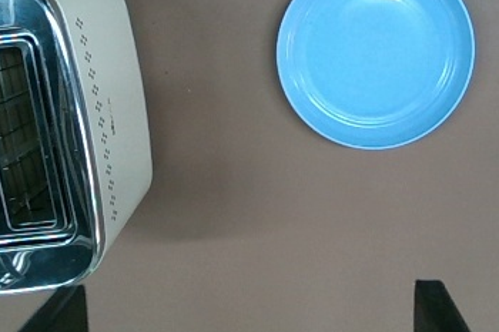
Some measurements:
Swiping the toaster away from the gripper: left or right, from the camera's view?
Left

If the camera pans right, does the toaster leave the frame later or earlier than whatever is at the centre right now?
Earlier

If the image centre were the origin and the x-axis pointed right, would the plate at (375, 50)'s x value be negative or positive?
Positive

